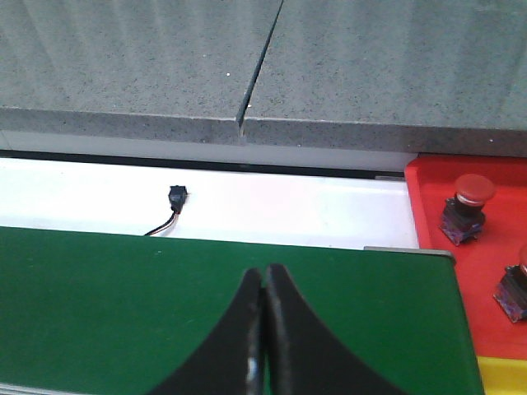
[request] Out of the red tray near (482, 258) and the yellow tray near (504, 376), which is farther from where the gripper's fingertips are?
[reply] The red tray
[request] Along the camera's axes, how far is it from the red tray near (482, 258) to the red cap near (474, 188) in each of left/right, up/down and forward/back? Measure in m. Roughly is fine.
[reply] Left by 0.02 m, up by 0.08 m, back by 0.03 m
